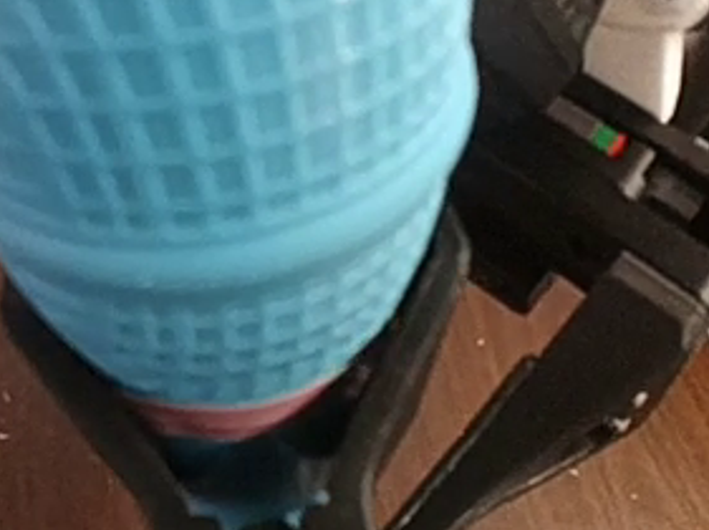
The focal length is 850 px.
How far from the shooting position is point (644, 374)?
13.7 centimetres

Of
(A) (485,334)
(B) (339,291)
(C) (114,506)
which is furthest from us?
(A) (485,334)

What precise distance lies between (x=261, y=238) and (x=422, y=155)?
0.017m

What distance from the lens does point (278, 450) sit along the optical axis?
9.4 cm

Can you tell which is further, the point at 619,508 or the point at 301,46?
the point at 619,508

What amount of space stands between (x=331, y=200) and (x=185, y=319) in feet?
0.059

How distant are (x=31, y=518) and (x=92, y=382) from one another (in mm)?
285

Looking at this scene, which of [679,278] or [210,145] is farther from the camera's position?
[679,278]

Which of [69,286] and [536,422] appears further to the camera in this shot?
[536,422]

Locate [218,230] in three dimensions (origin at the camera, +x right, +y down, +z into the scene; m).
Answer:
(-0.011, -0.003, 0.070)

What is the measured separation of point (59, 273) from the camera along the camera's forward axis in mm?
74

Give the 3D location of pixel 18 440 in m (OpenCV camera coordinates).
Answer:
(-0.153, 0.081, 0.363)

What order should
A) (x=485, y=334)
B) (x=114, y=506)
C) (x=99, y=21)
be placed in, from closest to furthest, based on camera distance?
(x=99, y=21) < (x=114, y=506) < (x=485, y=334)

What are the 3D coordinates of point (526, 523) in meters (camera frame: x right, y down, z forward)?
(0.078, 0.116, 0.366)

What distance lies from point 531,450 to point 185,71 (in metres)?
0.104

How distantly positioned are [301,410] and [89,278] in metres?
0.031

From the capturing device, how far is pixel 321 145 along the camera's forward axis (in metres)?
0.069

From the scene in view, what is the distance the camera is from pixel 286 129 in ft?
0.217

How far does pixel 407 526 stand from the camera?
14.7cm

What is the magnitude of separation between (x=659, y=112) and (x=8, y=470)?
31.6 cm

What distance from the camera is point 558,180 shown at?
0.146m

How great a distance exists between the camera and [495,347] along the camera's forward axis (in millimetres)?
443

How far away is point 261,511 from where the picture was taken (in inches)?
3.63
